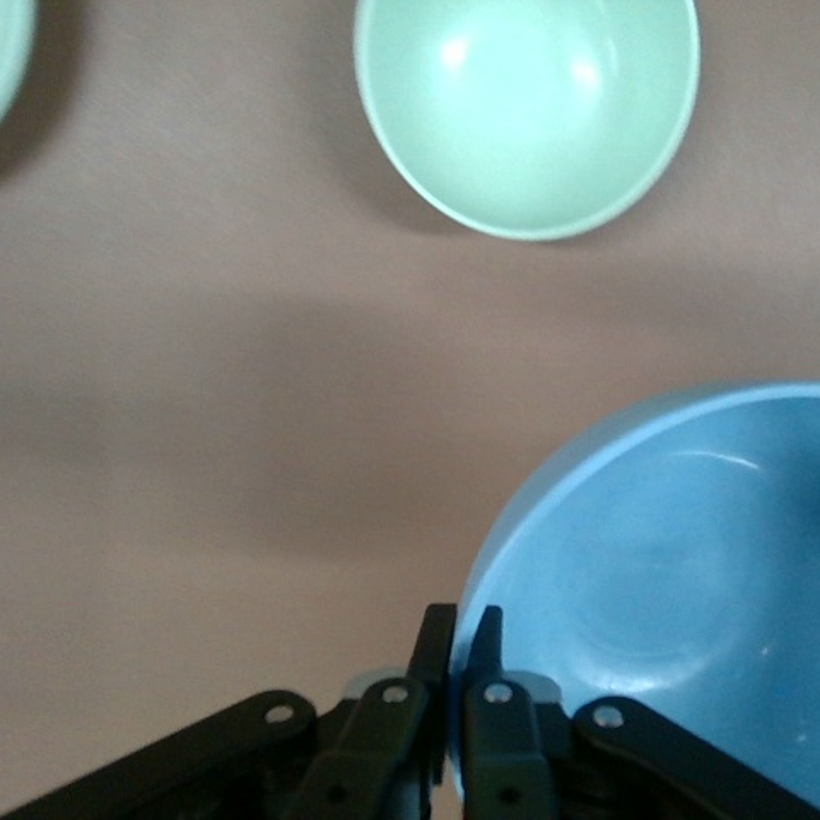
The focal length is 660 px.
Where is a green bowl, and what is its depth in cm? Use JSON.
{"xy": [530, 115], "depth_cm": 30.4}
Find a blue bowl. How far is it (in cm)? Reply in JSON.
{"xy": [784, 564], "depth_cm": 19.1}
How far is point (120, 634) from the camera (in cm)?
37.1
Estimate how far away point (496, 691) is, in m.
0.119
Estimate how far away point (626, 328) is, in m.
0.350
